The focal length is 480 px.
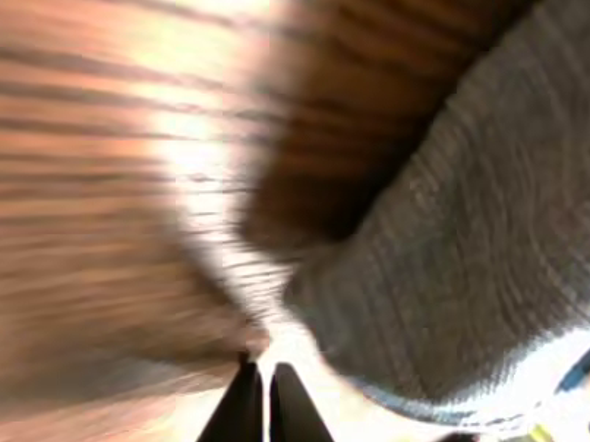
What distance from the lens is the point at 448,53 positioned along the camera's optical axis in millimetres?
65

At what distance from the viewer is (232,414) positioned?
7.0 centimetres

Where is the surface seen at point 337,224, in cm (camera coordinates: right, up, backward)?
(0.7, -0.1, -8.3)

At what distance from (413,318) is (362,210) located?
0.020 meters

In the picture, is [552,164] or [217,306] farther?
[217,306]

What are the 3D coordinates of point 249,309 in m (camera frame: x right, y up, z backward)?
(-0.009, -0.017, -0.089)

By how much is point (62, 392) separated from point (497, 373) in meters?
0.066

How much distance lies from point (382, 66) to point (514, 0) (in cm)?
2.0

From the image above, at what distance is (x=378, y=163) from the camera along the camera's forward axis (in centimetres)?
7.6

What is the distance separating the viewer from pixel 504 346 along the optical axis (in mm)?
68

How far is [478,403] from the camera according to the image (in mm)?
71

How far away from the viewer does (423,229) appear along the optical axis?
7.2 centimetres

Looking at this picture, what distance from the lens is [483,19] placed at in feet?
0.206

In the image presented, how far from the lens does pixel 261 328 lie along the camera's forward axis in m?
0.098

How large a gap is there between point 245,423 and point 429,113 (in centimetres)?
5.3

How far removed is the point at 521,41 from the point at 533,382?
1.89 inches

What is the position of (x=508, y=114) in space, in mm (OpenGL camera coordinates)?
(29, 14, -65)

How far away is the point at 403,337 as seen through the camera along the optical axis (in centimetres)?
7.4
